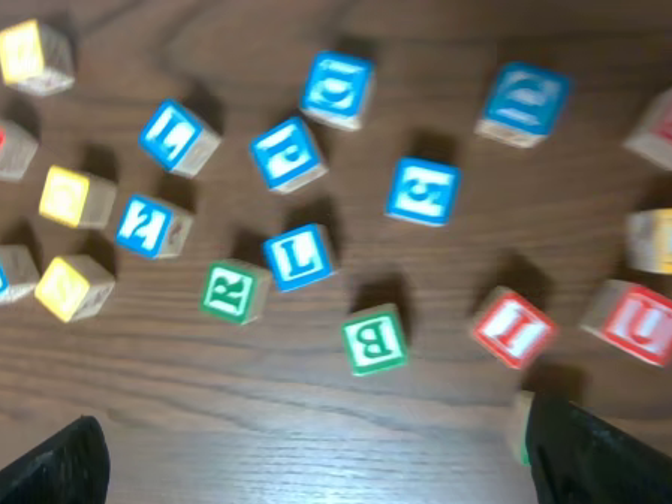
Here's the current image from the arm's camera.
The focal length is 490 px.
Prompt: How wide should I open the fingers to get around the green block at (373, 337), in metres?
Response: About 0.030 m across.

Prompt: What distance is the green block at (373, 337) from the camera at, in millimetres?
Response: 259 mm or so.

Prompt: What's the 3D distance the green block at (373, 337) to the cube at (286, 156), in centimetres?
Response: Roughly 10.8 cm in a straight line.

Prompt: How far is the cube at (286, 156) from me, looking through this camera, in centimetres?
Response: I'd estimate 26.4 cm.

